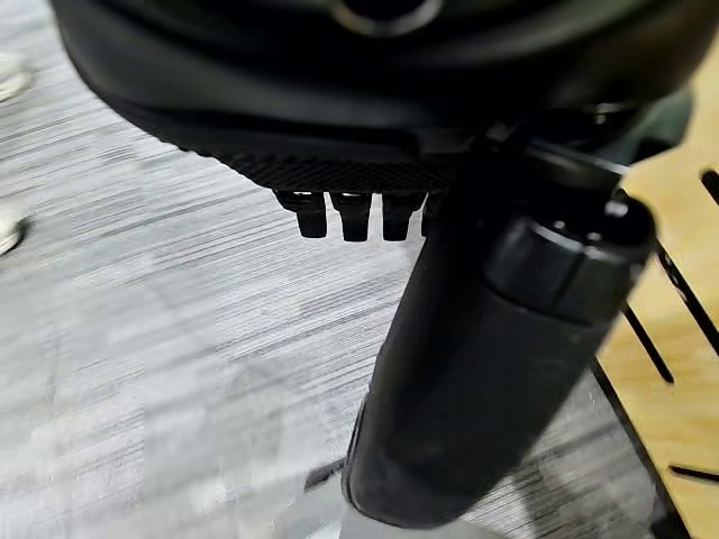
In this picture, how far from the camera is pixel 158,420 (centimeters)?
56.0 cm
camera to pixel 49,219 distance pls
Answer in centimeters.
67.6 cm
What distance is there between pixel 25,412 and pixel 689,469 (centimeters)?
99.1 cm
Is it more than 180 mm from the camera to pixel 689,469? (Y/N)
Y
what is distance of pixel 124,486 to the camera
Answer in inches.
20.7 in
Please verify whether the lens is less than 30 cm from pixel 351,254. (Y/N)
N
